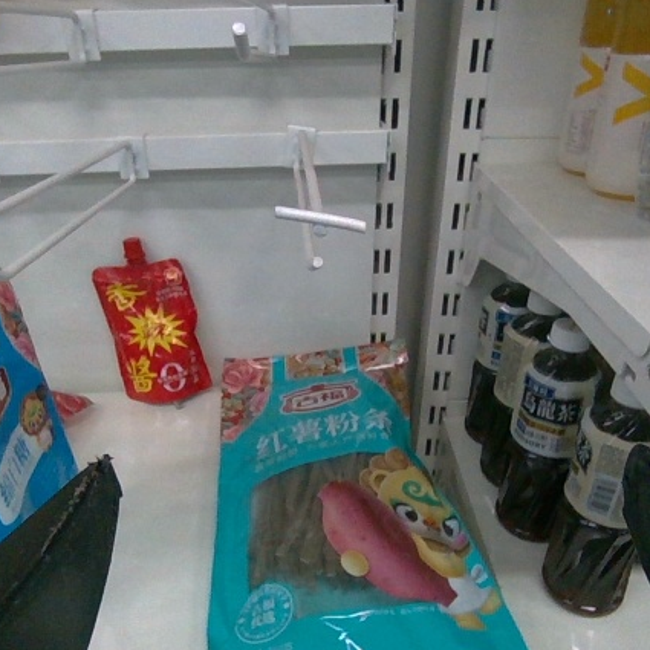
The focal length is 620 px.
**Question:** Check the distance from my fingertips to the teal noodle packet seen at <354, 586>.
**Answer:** 0.333 m

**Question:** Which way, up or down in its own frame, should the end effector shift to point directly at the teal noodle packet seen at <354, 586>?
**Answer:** down

